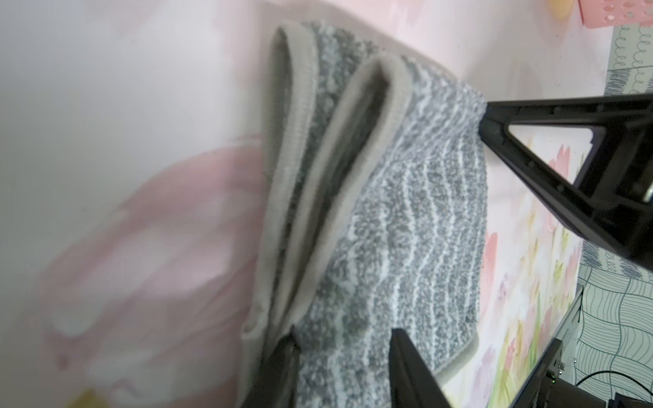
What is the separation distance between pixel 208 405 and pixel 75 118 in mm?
80

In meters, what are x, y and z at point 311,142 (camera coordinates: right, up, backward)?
(-0.004, 0.018, -0.090)

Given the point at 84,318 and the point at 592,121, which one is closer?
the point at 84,318

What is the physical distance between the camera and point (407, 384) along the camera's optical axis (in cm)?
7.4

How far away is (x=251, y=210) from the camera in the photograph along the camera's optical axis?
91 millimetres

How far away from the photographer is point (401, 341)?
0.089 meters

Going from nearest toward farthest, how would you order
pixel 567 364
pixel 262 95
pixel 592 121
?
pixel 262 95 < pixel 592 121 < pixel 567 364

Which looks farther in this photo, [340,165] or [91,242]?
[340,165]

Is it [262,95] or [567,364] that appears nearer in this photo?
[262,95]

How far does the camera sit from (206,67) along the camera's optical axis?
2.97 inches

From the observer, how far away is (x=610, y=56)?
0.489m

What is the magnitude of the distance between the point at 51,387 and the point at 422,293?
119 mm

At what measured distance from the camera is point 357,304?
0.355ft

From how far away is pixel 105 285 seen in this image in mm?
72

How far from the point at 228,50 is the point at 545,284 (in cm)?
42.6

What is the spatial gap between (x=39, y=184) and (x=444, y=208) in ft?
0.436

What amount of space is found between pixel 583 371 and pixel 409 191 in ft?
2.467

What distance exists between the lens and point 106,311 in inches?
2.89

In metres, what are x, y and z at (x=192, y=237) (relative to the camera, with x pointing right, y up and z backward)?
(-0.035, -0.008, -0.082)

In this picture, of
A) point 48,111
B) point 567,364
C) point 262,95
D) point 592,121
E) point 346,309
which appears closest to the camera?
point 48,111

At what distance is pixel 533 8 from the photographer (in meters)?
0.206

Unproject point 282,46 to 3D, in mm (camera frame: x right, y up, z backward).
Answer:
(-13, 44, -86)

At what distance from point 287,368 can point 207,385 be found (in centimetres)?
2.7
